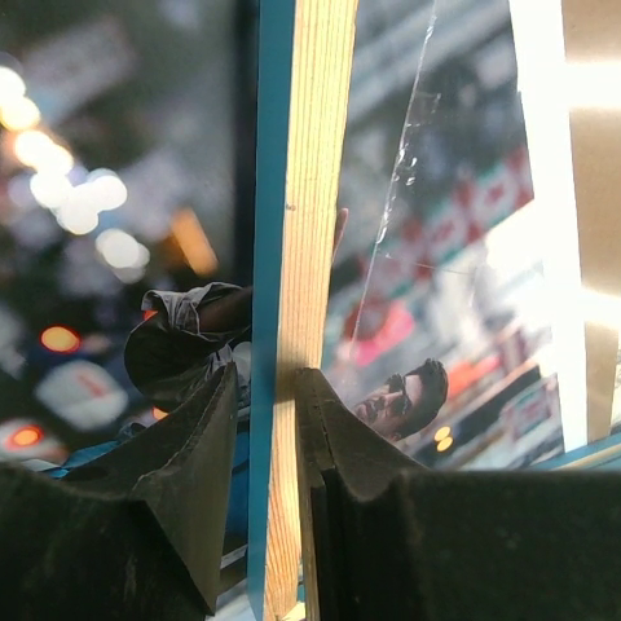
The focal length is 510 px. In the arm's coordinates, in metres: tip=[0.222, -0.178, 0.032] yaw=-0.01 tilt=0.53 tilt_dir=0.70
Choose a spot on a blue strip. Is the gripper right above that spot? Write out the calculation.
Blue strip: pixel (271, 126)
Going straight down, the gripper lands at: (241, 339)
Gap right in the image ≈ 0.010 m
Gap up in the image ≈ 0.067 m
Image right, in the arm's axes = (cos(yaw), sin(yaw)) = (cos(-0.01), sin(-0.01)) = (1.000, -0.010)
Image up, in the arm's axes = (-sin(yaw), cos(yaw)) = (0.010, 1.000)
Move = gap right × image right + gap up × image up = 0.010 × (1.000, -0.010) + 0.067 × (0.010, 1.000) = (0.011, 0.067) m
Target = tip + move = (0.222, -0.178) + (0.011, 0.067) = (0.233, -0.111) m
Distance to move = √(0.011² + 0.067²) = 0.068 m
Lined up (within 0.02 m)? 0.068 ≥ 0.02, so no
